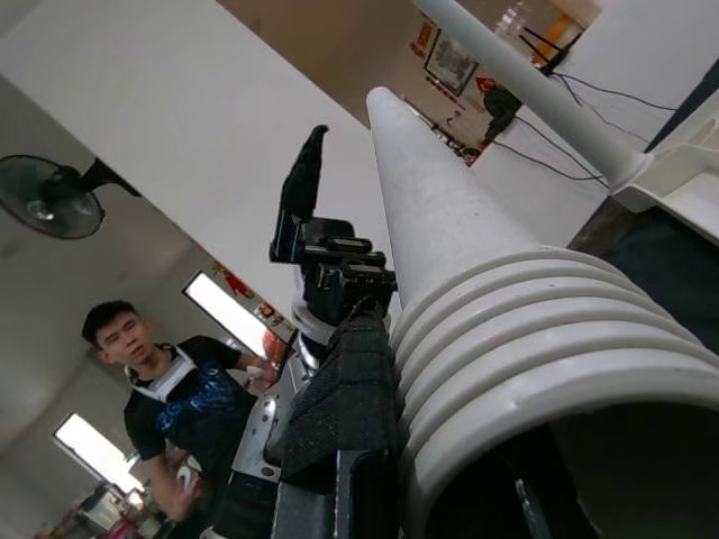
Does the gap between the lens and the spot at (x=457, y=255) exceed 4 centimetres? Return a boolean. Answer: True
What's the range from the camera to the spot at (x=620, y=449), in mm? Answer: 93
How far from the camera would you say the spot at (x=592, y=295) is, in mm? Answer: 73
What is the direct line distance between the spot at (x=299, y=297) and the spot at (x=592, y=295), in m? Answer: 0.245
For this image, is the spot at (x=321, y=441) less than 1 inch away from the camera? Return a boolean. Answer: False
